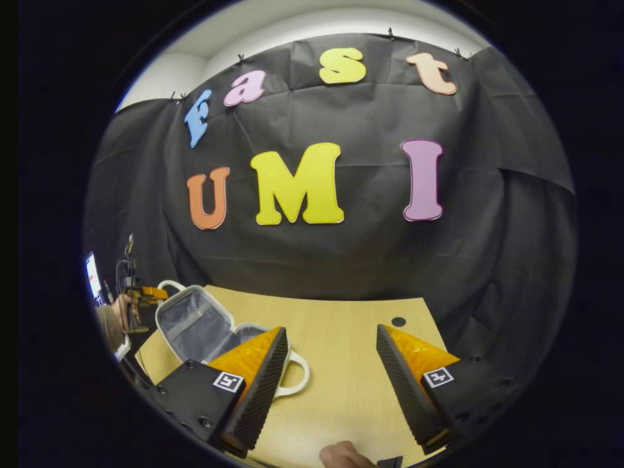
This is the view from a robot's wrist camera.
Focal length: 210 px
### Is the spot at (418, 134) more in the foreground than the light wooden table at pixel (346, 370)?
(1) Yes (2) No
(2) No

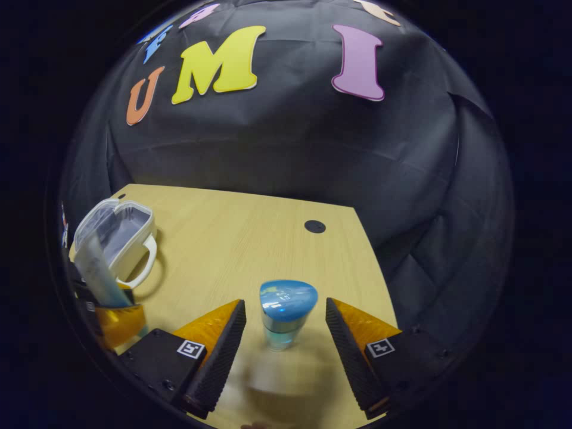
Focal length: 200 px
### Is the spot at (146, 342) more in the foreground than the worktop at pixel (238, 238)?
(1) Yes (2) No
(1) Yes

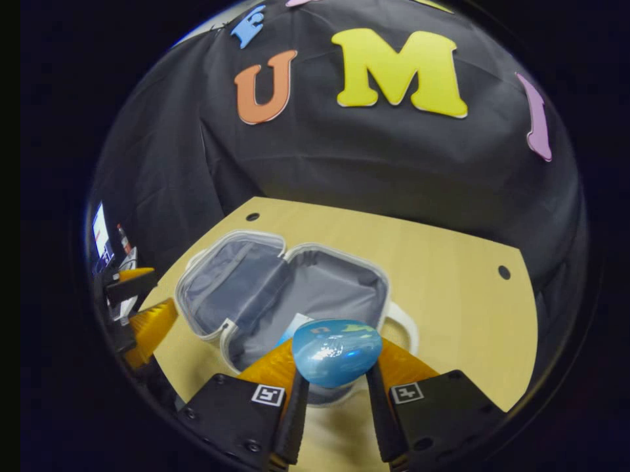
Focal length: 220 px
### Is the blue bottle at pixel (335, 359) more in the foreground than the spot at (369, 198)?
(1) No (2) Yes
(2) Yes

